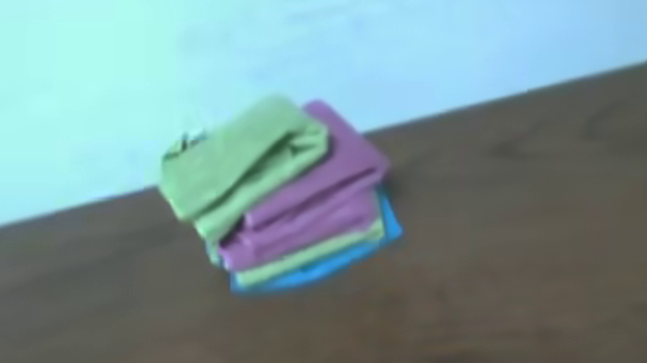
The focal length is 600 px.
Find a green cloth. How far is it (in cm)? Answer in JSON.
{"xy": [229, 168], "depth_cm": 51.4}
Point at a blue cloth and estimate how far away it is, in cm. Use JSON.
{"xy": [310, 273], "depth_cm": 57.0}
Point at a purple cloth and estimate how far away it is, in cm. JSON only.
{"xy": [319, 207], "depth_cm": 53.6}
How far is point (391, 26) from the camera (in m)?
0.682
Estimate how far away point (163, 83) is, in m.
0.697
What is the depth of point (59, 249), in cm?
70.0
